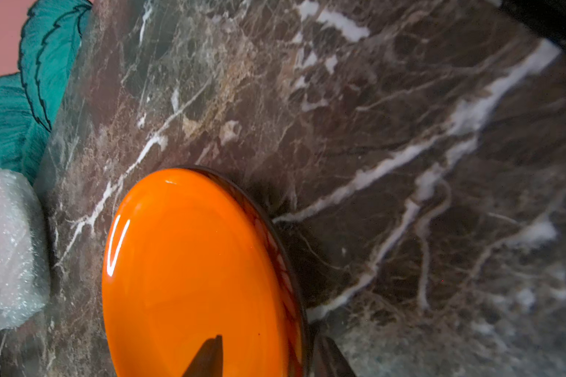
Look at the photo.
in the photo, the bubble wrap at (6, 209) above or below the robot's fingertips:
above
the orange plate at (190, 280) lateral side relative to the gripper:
left
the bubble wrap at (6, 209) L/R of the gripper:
left
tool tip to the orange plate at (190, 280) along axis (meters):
0.054
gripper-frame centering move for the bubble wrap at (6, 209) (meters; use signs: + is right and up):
[-0.300, -0.039]
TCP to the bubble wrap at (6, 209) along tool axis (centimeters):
19.1
